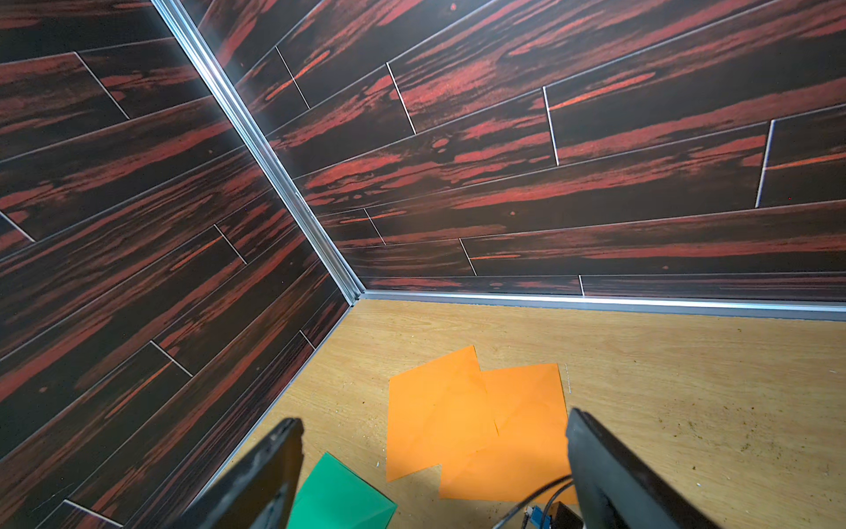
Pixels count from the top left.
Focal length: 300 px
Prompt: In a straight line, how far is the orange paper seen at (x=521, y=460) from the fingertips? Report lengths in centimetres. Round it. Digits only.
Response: 40

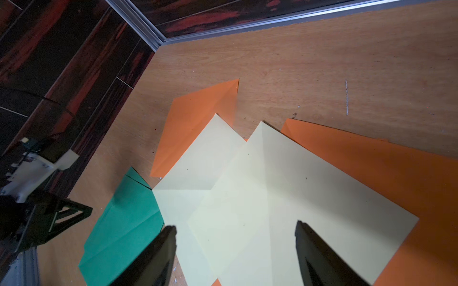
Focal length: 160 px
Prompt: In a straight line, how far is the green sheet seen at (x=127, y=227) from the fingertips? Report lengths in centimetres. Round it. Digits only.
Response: 32

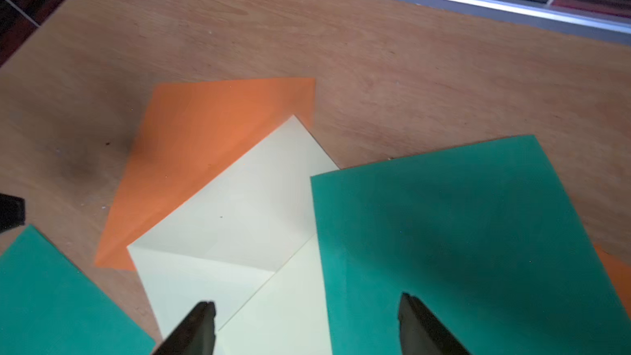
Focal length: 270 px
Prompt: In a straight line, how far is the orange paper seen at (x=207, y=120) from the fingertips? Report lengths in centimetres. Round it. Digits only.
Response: 23

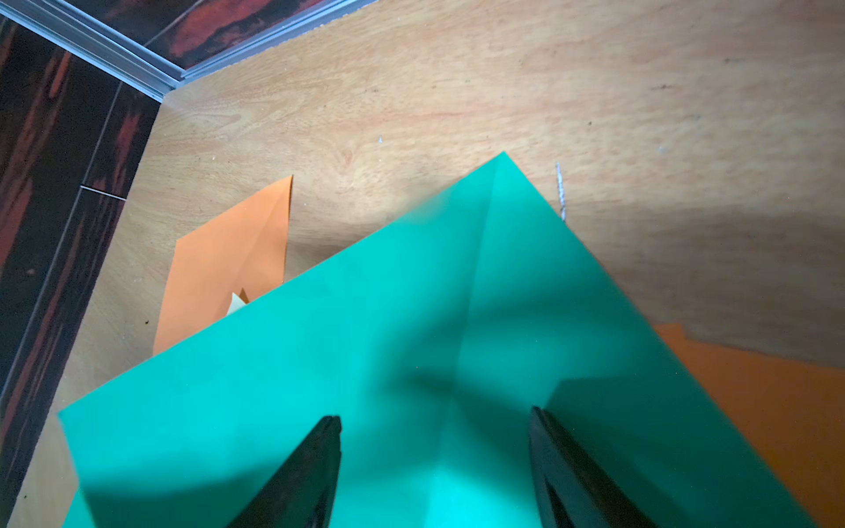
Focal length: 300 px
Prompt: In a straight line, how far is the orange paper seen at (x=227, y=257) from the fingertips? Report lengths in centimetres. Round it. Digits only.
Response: 22

